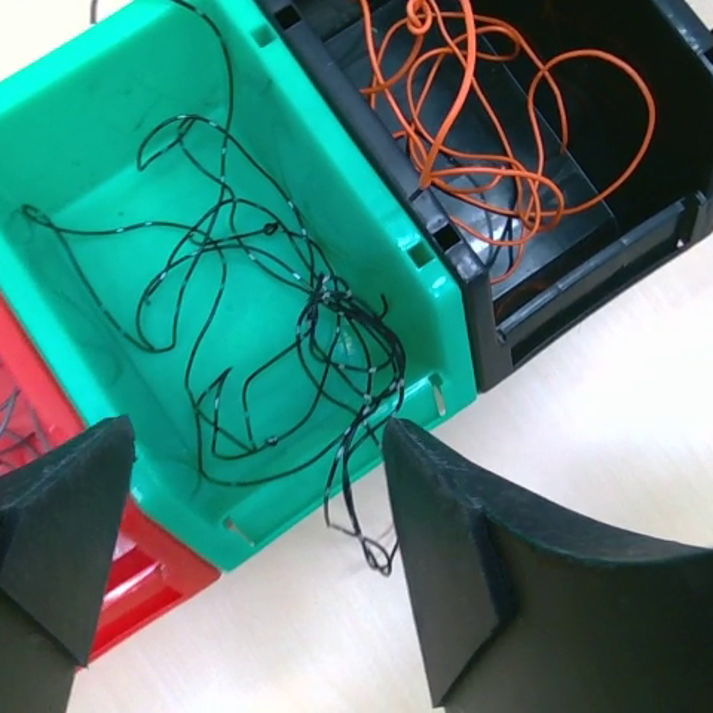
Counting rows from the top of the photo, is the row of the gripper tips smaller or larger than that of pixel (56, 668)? Smaller
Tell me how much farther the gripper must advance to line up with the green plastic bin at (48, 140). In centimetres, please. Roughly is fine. 11 cm
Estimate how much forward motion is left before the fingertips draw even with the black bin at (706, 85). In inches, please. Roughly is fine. 4 in
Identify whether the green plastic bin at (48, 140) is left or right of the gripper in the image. Left
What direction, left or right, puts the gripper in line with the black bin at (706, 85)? Right
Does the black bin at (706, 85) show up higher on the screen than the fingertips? Yes
